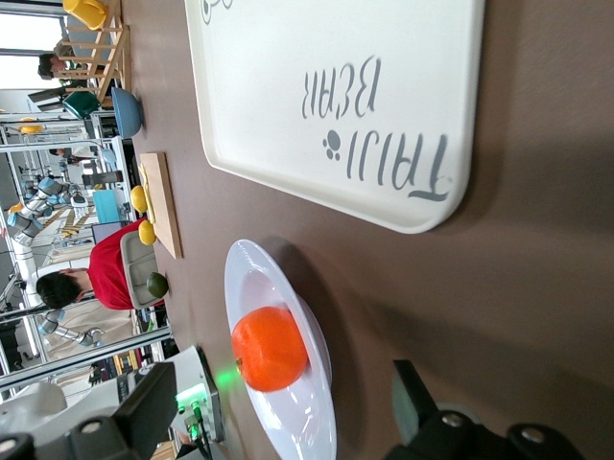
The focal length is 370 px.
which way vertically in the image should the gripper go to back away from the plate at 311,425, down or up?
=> up
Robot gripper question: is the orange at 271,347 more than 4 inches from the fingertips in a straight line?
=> yes
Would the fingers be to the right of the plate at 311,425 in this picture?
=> no
